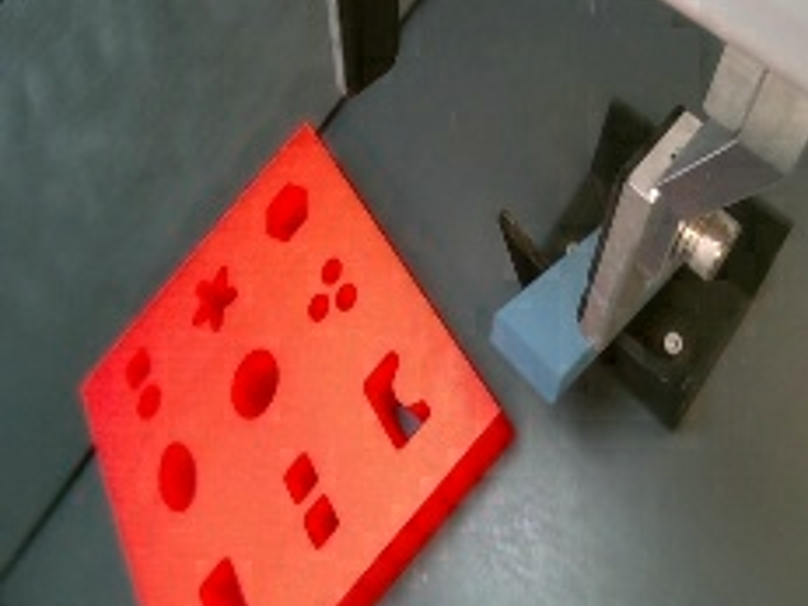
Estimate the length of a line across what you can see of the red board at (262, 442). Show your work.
Physical size ≈ 24.9 cm
Endpoints: (129, 328), (405, 565)
Size in the image = √((405 - 129)² + (565 - 328)²) = 364 px
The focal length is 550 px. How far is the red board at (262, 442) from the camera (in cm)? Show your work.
Depth = focal length · physical size / size in the image = 550 · 24.9 / 364 = 37.6 cm
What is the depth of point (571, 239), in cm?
37.0
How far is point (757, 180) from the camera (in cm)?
9.0
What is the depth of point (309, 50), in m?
0.459
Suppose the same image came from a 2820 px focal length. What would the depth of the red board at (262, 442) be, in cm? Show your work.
Depth = focal length · physical size / size in the image = 2820 · 24.9 / 364 = 192.9 cm
